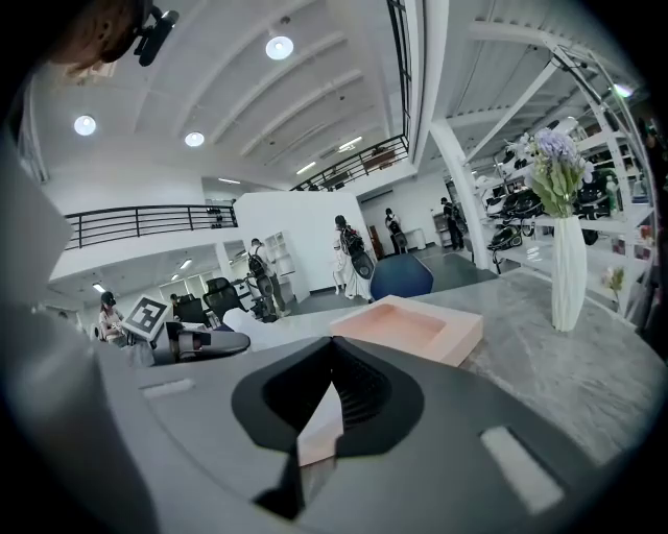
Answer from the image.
The spot at pixel (254, 136) lies at roughly 4.82 m from the camera.
Measured from the camera, the spot at pixel (325, 132) is 5.87 m away.
Between the spot at pixel (266, 135) and the spot at pixel (468, 210), the one that comes first in depth is the spot at pixel (468, 210).
A string stretched from the spot at pixel (468, 210) to the spot at pixel (325, 132) would measure 6.85 m.
In this image, the depth of the spot at pixel (406, 122) is roughly 3.26 m.
From where the picture was taken, the spot at pixel (203, 199) is about 4.11 m away.
The range from the camera to the spot at pixel (436, 213) is 4.56 m.
The estimated distance from the spot at pixel (266, 135) to the spot at pixel (406, 122) is 5.02 m.
